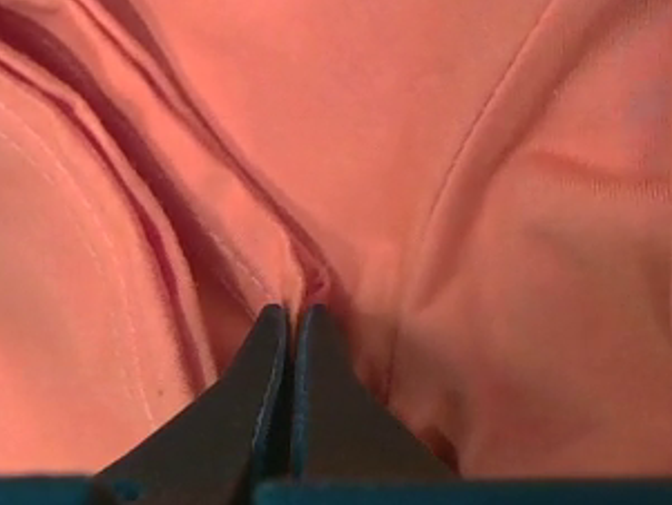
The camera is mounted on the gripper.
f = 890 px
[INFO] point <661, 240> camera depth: 12.5 centimeters
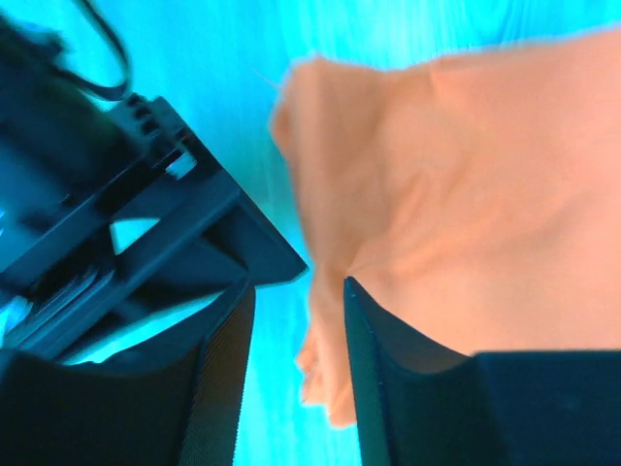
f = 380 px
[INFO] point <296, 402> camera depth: 28.4 centimeters
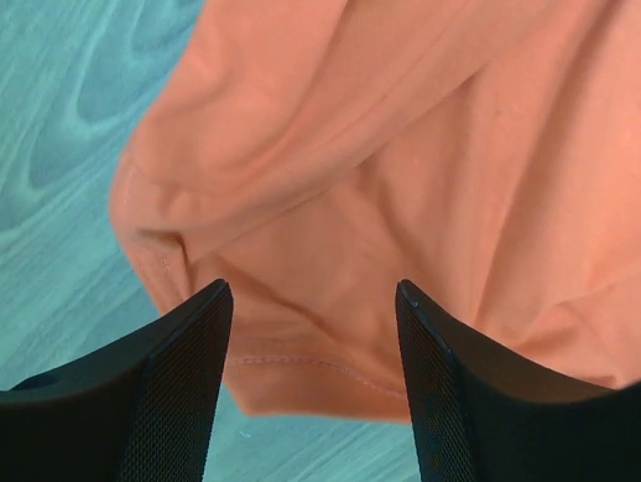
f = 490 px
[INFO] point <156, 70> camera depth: 17.9 centimeters
